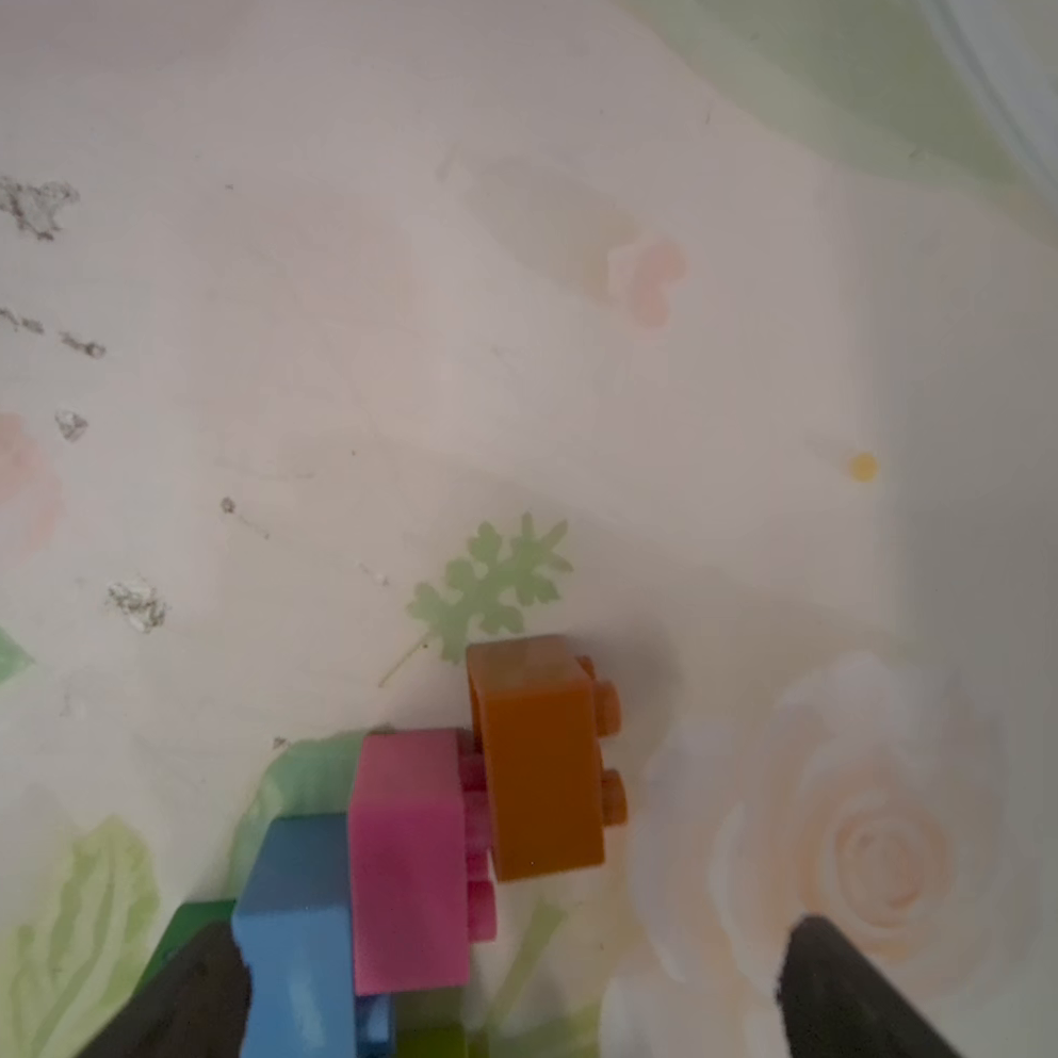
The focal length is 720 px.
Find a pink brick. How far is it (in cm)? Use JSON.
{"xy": [407, 812], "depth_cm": 12.3}
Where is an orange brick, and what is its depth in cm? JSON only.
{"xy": [542, 710], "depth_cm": 12.2}
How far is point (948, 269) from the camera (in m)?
0.16
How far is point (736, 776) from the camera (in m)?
0.17
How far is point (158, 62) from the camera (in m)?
0.14
